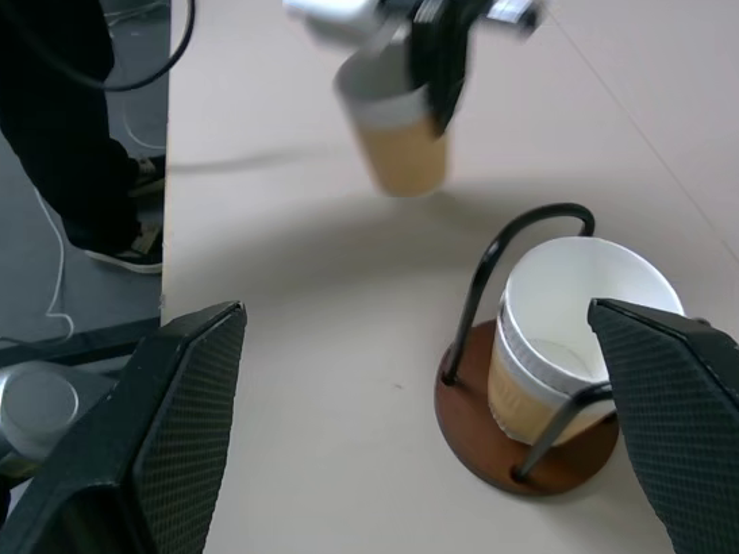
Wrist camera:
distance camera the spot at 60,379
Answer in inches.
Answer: roughly 16.0 inches
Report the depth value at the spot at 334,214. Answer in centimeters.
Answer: roughly 39.3 centimeters
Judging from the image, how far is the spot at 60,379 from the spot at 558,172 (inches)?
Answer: roughly 16.5 inches
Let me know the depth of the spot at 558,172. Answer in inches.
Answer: roughly 16.4 inches
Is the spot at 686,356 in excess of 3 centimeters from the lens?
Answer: yes
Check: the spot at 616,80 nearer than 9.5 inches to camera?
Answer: no
